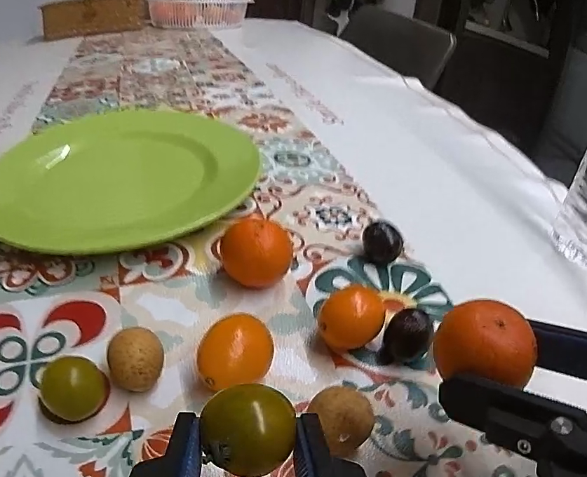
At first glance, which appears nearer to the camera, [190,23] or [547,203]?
[547,203]

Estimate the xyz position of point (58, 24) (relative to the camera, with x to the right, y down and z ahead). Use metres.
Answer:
(-0.542, -0.555, 0.851)

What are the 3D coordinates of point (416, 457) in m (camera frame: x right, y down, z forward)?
(0.057, 0.093, 0.167)

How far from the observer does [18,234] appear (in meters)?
0.224

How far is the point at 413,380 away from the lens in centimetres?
20.2

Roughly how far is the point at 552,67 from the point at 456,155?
119.4 cm

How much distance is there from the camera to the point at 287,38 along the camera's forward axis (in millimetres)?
912

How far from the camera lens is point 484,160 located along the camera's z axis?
47.7 centimetres

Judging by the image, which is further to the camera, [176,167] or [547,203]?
[547,203]

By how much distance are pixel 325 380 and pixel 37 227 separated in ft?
0.652

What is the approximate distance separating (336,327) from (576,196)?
0.271m

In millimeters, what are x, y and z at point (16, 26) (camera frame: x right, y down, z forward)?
(-1185, -1034, 1489)

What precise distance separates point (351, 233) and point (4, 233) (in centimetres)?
22.8

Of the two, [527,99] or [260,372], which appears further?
[527,99]

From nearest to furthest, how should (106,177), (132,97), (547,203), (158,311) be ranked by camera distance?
(158,311) → (106,177) → (547,203) → (132,97)

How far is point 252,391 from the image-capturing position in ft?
0.363

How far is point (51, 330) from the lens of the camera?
0.194m

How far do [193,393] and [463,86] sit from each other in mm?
2342

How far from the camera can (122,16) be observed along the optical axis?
2.937ft

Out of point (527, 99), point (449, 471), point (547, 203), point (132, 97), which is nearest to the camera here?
point (449, 471)

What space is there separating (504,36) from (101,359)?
257.9 cm

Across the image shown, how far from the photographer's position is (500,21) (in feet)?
7.970

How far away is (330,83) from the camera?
2.018 ft
